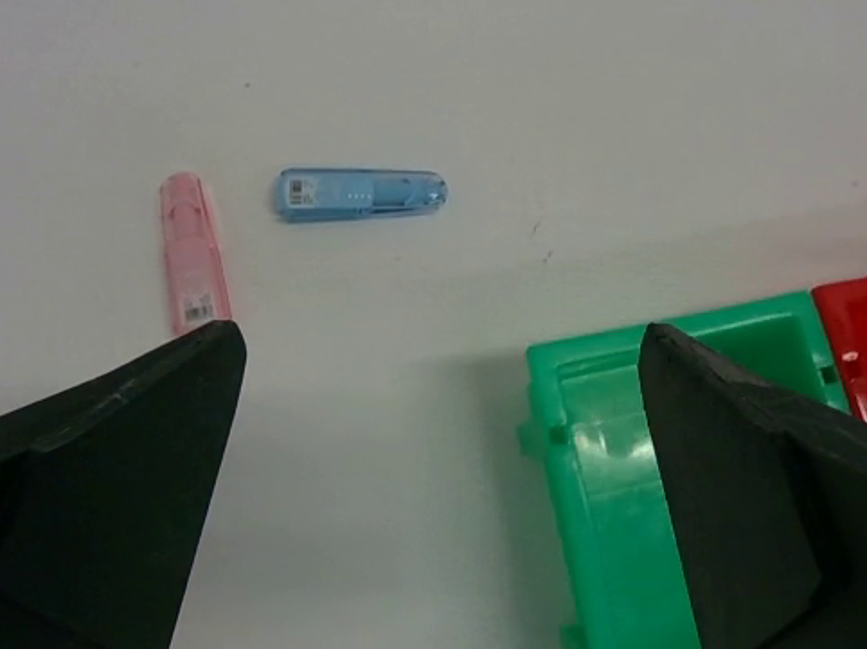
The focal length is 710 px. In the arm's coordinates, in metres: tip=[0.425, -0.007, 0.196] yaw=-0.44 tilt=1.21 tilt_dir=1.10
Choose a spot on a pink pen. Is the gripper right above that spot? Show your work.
Pink pen: pixel (198, 295)
Going straight down, the gripper lands at: (430, 425)
Error right in the picture ≈ -0.110 m
Error up in the picture ≈ 0.059 m
Picture right, in the arm's axes = (cos(yaw), sin(yaw)) = (cos(-0.44), sin(-0.44)) = (0.905, -0.426)
Picture up, in the arm's axes = (-sin(yaw), cos(yaw)) = (0.426, 0.905)
Move = error right × picture right + error up × picture up = -0.110 × (0.905, -0.426) + 0.059 × (0.426, 0.905) = (-0.074, 0.100) m
Target = tip + move = (0.425, -0.007) + (-0.074, 0.100) = (0.351, 0.093) m
Distance to move = √((-0.074)² + 0.100²) = 0.124 m
Lined up (within 0.02 m)? 0.124 ≥ 0.02, so no
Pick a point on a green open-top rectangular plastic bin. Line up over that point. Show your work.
Green open-top rectangular plastic bin: pixel (634, 631)
Going straight down, the gripper lands at: (430, 425)
Error right in the picture ≈ 0.086 m
Error up in the picture ≈ -0.087 m
Picture right, in the arm's axes = (cos(yaw), sin(yaw)) = (cos(-0.44), sin(-0.44)) = (0.905, -0.426)
Picture up, in the arm's axes = (-sin(yaw), cos(yaw)) = (0.426, 0.905)
Move = error right × picture right + error up × picture up = 0.086 × (0.905, -0.426) + (-0.087) × (0.426, 0.905) = (0.041, -0.115) m
Target = tip + move = (0.425, -0.007) + (0.041, -0.115) = (0.466, -0.122) m
Distance to move = √(0.041² + (-0.115)²) = 0.122 m
Lined up before the move (within 0.02 m)? 0.122 ≥ 0.02, so no
